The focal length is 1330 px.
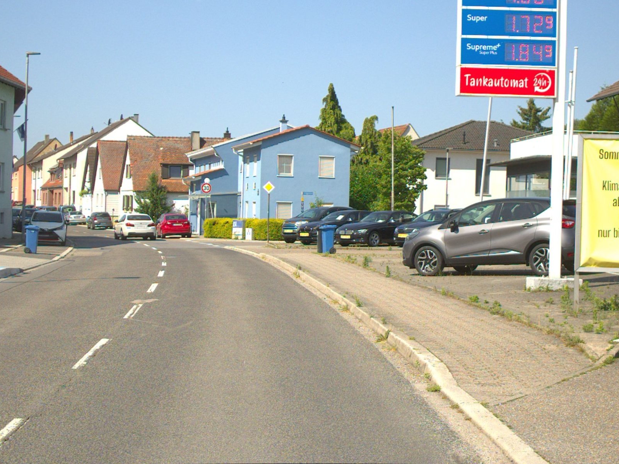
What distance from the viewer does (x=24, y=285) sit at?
2599cm

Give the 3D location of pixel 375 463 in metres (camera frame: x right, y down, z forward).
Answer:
(0.40, 1.39, 8.01)

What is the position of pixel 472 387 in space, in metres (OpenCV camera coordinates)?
(1.38, 1.30, 11.18)

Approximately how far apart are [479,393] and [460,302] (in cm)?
867

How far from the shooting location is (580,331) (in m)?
14.1

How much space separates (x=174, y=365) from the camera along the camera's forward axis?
1272 centimetres

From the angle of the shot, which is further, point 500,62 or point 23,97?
point 23,97

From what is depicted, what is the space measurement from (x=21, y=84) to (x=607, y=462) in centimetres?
5633

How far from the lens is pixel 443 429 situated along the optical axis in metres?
9.25

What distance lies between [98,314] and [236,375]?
7.36 m

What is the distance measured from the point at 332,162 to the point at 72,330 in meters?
62.9

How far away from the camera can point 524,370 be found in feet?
39.8

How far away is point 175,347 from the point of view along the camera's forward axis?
47.4ft

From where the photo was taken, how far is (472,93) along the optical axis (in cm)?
2140

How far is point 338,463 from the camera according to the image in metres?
7.95

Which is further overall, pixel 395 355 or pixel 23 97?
pixel 23 97

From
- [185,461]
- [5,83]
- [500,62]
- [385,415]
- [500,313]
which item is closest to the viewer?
[185,461]

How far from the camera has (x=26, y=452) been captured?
8.28 metres

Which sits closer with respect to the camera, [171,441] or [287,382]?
[171,441]

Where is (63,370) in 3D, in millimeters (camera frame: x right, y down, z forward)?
(-2308, 1295, 12426)

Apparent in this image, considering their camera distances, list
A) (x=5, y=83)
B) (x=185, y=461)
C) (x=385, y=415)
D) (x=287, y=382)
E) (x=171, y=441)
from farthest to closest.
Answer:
(x=5, y=83)
(x=287, y=382)
(x=385, y=415)
(x=171, y=441)
(x=185, y=461)

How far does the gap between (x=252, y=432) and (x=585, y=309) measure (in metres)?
8.85

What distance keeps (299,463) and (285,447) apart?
513mm
